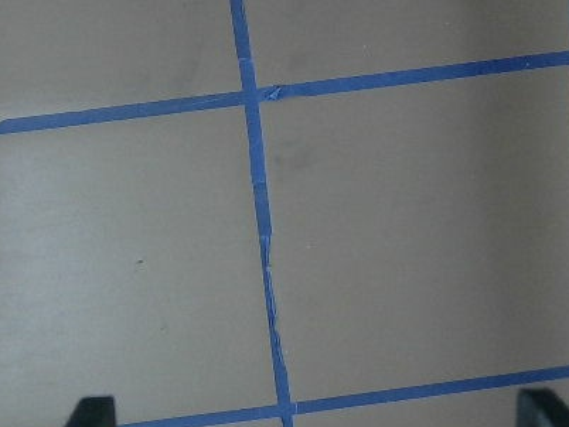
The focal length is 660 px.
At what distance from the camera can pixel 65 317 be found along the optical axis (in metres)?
0.49

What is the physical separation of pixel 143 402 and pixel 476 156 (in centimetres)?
30.8

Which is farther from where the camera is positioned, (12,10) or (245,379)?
(245,379)

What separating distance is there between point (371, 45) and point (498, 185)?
0.14 m

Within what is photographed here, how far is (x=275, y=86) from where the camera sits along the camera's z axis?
1.510ft

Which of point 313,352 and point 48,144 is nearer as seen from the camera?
point 48,144

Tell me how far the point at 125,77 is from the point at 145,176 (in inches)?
2.80

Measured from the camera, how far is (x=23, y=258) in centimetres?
47.4

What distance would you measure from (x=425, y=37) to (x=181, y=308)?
0.26 m

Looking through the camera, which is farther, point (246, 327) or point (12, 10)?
point (246, 327)

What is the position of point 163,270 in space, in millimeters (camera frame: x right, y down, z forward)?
(-89, 42, 484)

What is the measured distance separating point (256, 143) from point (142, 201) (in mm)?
93

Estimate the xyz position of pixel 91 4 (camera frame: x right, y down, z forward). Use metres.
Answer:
(-0.132, -0.143, 0.439)

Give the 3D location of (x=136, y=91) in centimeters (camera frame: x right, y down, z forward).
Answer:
(-10.4, -8.6, 45.4)

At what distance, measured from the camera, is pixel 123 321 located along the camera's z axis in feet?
1.61

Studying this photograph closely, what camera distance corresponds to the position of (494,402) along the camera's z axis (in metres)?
0.53

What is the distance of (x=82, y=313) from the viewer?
1.596 feet

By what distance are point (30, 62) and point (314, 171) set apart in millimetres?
213

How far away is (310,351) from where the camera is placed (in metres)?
0.51

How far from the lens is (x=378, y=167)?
47.9 cm

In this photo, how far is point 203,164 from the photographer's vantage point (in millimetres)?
469
